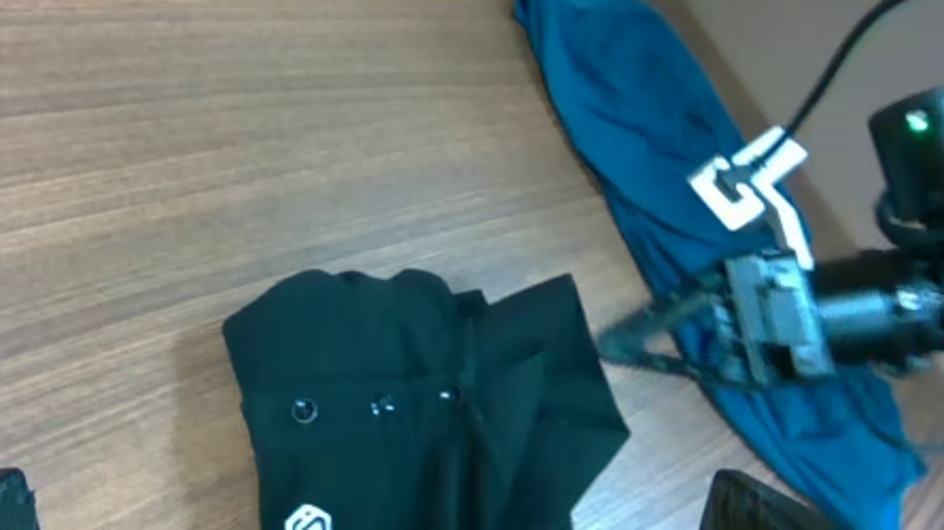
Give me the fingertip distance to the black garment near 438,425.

about 27.9 centimetres

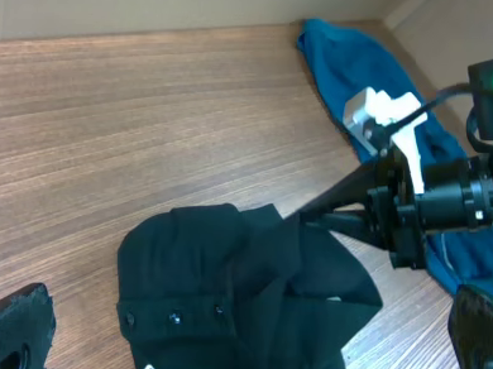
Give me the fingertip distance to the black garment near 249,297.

about 26.5 centimetres

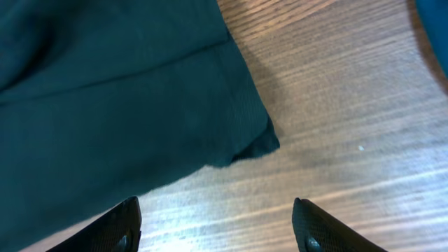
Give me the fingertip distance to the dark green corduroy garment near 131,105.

about 12.3 centimetres

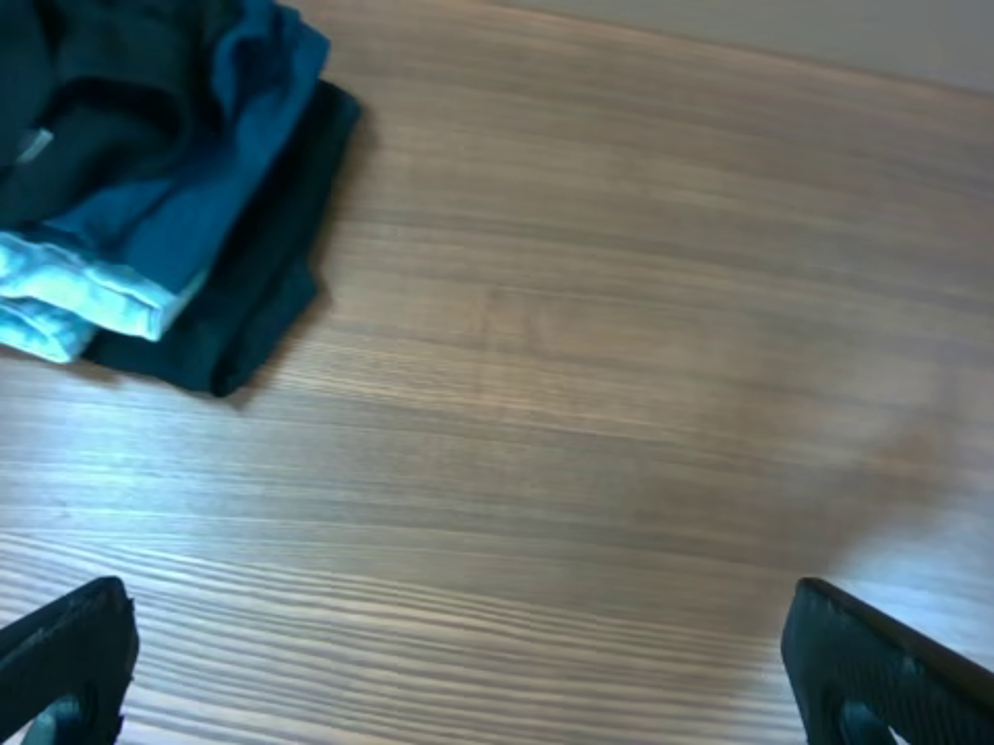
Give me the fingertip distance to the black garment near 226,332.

about 37.6 centimetres

